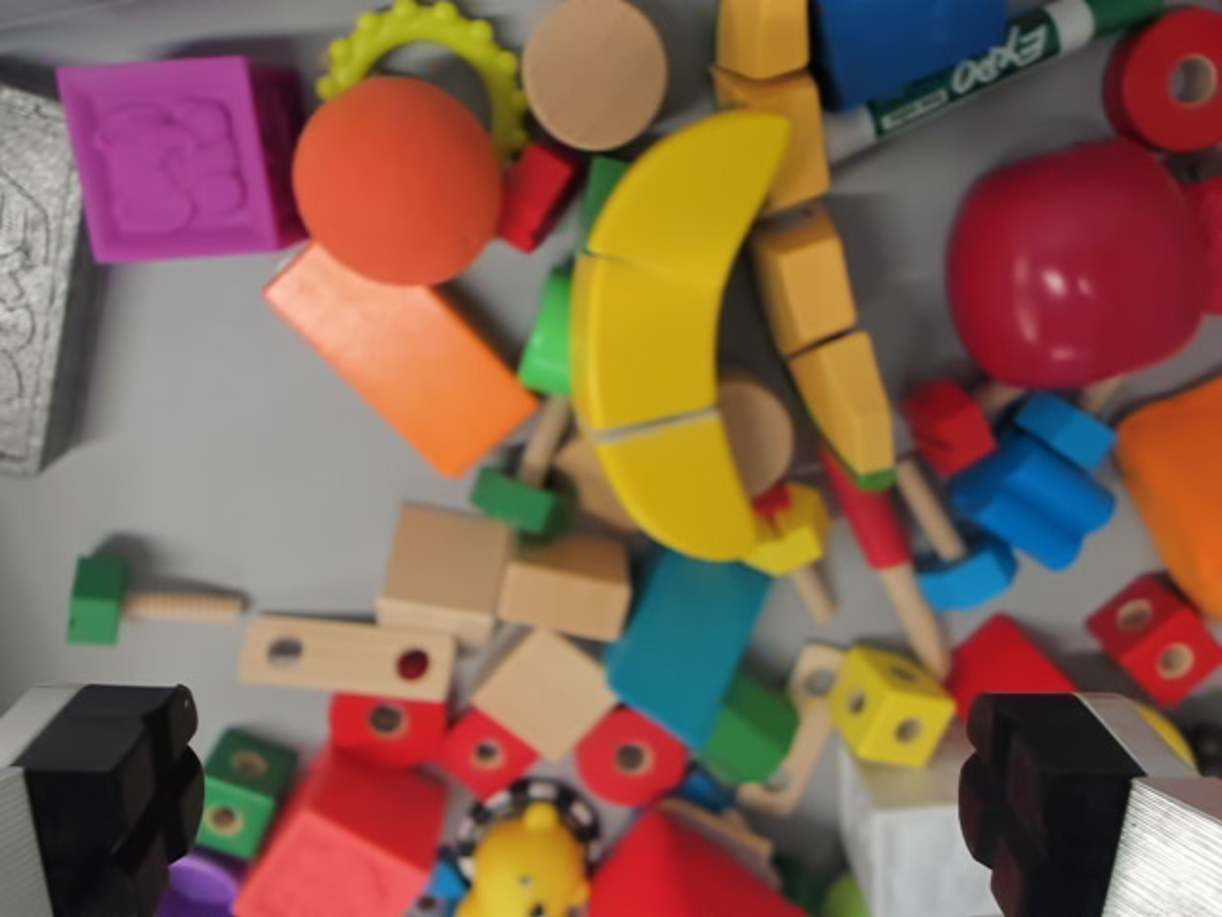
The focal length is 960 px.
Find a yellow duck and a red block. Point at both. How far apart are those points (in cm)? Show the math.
Yellow duck: at (527, 858), depth ≈ 39.0 cm
Red block: at (350, 851), depth ≈ 36.0 cm
Offset across the image ≈ 6.4 cm
Depth offset = 39.0 - 36.0 = 3.0 cm
Straight-line distance = √(offset across the image² + depth offset²) = √(6.4² + 3.0²) = 7.1 cm
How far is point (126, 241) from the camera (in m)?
0.289
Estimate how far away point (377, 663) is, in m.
0.376
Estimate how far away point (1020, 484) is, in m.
0.339
